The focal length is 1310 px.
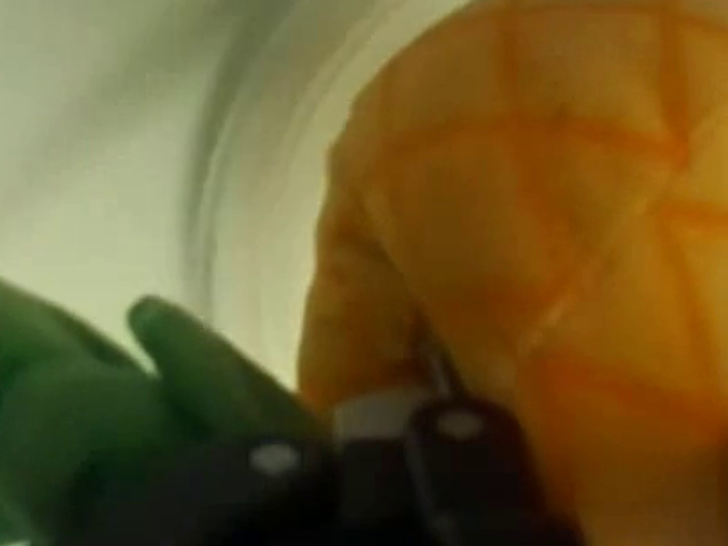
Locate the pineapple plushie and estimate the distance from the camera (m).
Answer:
[575,147], 0.143 m

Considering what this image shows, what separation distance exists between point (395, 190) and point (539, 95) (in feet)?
0.064

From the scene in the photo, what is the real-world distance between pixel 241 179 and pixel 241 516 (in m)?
0.155

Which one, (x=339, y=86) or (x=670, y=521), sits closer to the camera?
(x=670, y=521)

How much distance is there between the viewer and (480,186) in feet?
0.470

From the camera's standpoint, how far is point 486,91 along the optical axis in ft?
0.493

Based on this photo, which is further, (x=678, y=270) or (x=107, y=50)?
(x=107, y=50)

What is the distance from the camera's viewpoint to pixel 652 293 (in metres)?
0.134

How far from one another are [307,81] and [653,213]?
127 mm

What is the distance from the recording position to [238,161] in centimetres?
25.9

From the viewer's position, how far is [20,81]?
0.837 ft

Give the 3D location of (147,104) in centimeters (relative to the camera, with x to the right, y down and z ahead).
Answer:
(-4.4, -3.4, 26.1)

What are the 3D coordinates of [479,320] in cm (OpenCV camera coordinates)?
(1.2, 0.5, 13.7)

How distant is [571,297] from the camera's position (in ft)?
0.439

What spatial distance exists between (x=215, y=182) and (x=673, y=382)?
0.147m

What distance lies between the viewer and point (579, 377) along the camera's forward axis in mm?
131

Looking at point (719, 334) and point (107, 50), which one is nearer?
point (719, 334)

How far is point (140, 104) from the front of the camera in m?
0.260
